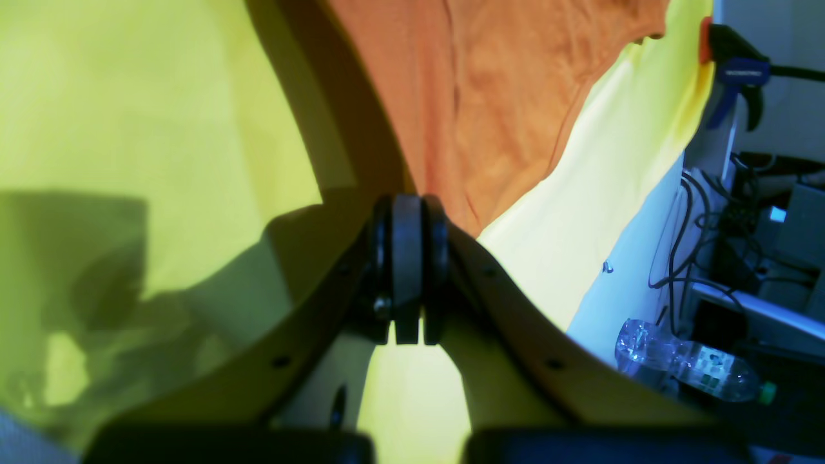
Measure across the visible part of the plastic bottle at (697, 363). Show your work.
True span ≈ 6.3 cm
Edge pixels: (689, 385), (704, 345)
Span in pixels = √((704 − 689)² + (385 − 345)²) = 43 px
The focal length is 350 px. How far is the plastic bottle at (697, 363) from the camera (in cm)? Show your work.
Distance from the camera = focal length × true span ÷ span in pixels = 350 × 6.3 ÷ 43 = 51.3 cm
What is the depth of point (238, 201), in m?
0.137
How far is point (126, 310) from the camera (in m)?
0.123
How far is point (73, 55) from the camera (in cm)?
10.0
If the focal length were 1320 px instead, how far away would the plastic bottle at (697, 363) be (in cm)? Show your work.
Distance from the camera = focal length × true span ÷ span in pixels = 1320 × 6.3 ÷ 43 = 193.4 cm
